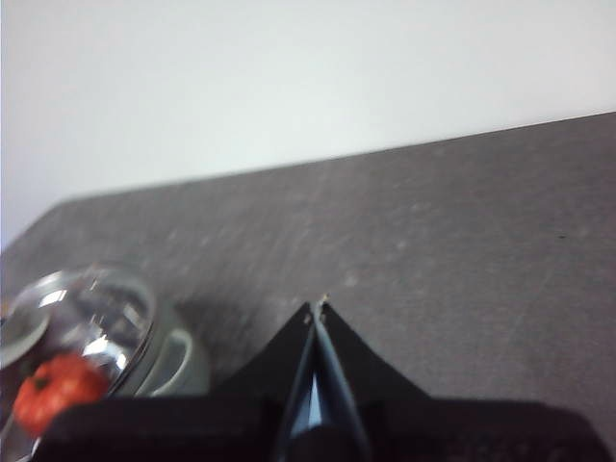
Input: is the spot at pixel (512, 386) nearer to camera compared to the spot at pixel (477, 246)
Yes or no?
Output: yes
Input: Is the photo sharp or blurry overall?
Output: The photo is rather soft and blurry overall.
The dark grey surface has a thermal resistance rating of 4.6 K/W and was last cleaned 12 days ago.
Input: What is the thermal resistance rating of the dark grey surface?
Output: The dark grey surface has a thermal resistance rating of 4.6 K/W.
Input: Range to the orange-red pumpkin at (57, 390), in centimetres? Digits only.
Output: 39.2
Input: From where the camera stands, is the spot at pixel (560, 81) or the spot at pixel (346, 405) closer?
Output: spot at pixel (346, 405)
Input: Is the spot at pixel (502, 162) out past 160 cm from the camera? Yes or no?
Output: no
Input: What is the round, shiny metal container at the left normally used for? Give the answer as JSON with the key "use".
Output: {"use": "holding or cooking food"}
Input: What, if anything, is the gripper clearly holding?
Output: Nothing visible
